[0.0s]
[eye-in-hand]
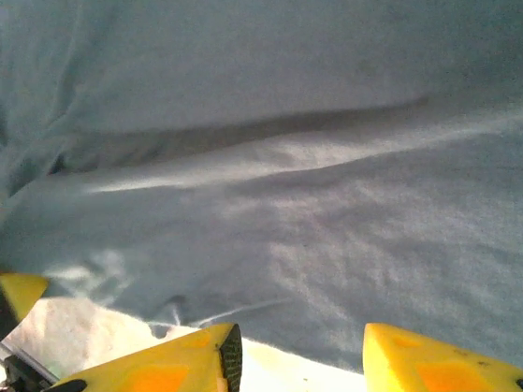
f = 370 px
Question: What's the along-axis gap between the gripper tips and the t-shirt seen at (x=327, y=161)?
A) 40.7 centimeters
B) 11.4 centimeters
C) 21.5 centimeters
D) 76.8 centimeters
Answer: B)

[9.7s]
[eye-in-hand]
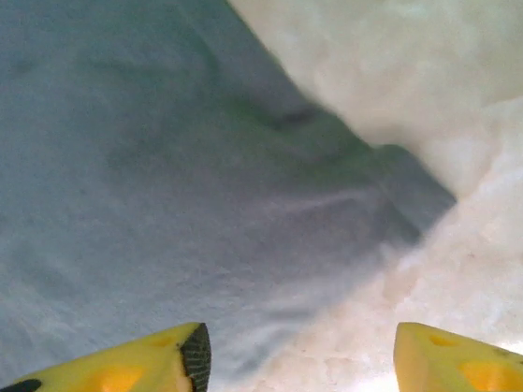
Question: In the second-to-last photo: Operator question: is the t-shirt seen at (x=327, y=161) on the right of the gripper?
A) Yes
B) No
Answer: A)

